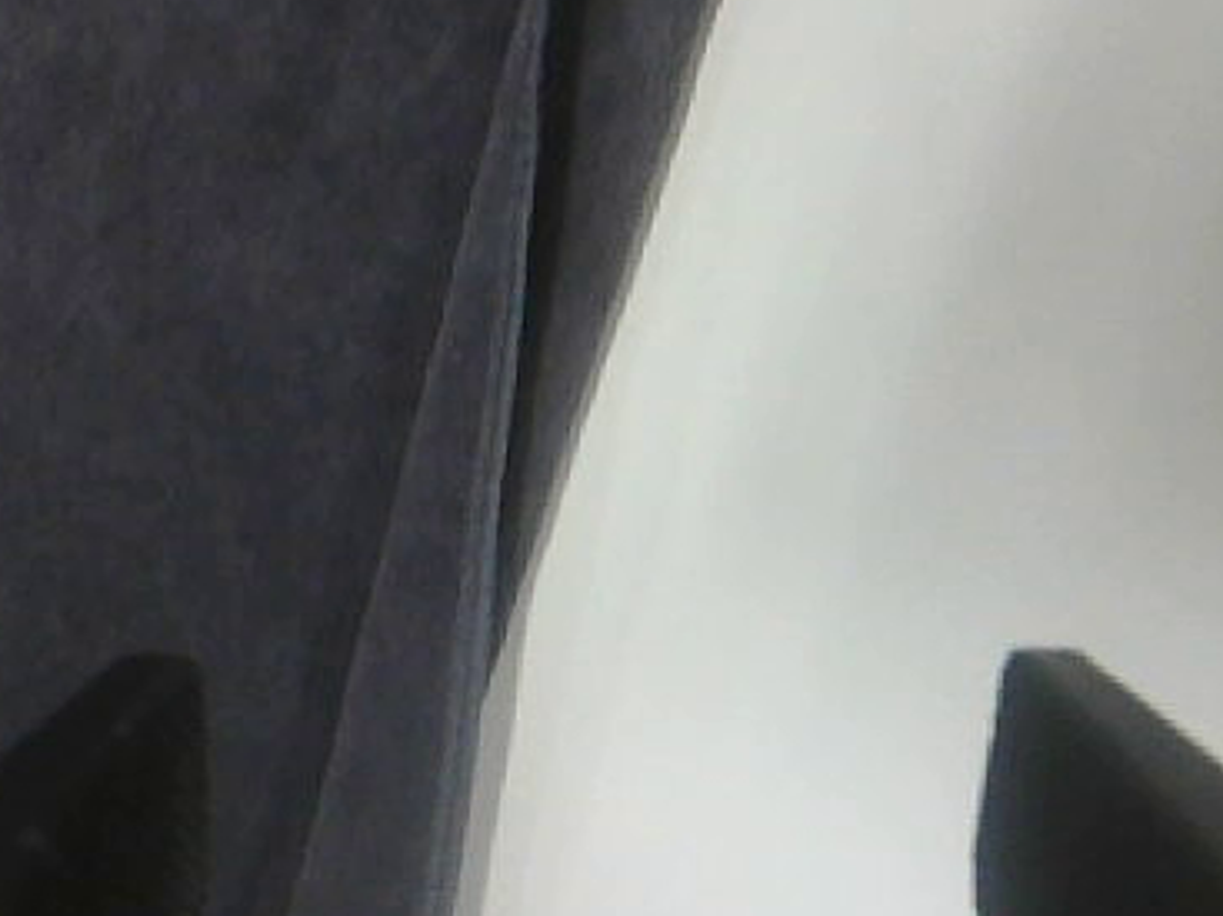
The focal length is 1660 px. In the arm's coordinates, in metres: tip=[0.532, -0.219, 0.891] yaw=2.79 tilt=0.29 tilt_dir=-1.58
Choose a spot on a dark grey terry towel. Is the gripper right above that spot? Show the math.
Dark grey terry towel: at (111, 34)
Spot straight below the gripper: (659, 454)
Gap right in the picture ≈ -0.089 m
Gap up in the picture ≈ 0.065 m
Picture right, in the arm's axes = (cos(yaw), sin(yaw)) = (cos(2.79), sin(2.79)) = (-0.939, 0.344)
Picture up, in the arm's axes = (-sin(yaw), cos(yaw)) = (-0.344, -0.939)
Move = gap right * picture right + gap up * picture up = -0.089 * (-0.939, 0.344) + 0.065 * (-0.344, -0.939) = (0.061, -0.092) m
Goal = tip + move = (0.532, -0.219) + (0.061, -0.092) = (0.593, -0.311) m
Length of the move = sqrt(0.061^2 + (-0.092)^2) = 0.110 m
Lined up (within 0.02 m)? 0.110 >= 0.02, so no
